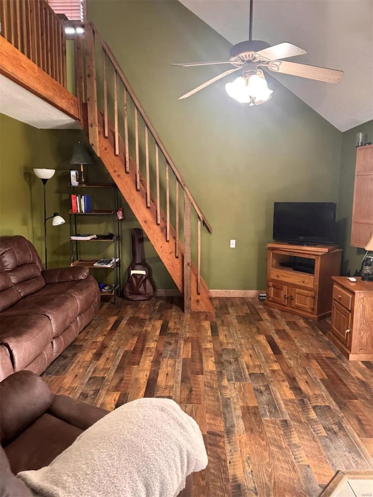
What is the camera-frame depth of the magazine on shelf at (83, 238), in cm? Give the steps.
Edges: (69, 238), (96, 237)
Actual size parallel to the image plane ≈ 36.2 cm
Size in the image = sqrt((96 - 69)^2 + (238 - 237)^2) = 27 px
Focal length ≈ 320 px
Distance = focal length * actual size / size in the image = 320 * 36.2 / 27 = 429.0 cm
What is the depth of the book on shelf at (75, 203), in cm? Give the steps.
Edges: (73, 194), (75, 212)
Actual size parallel to the image plane ≈ 24.6 cm
Size in the image = sqrt((75 - 73)^2 + (212 - 194)^2) = 18 px
Distance = focal length * actual size / size in the image = 320 * 24.6 / 18 = 437.3 cm
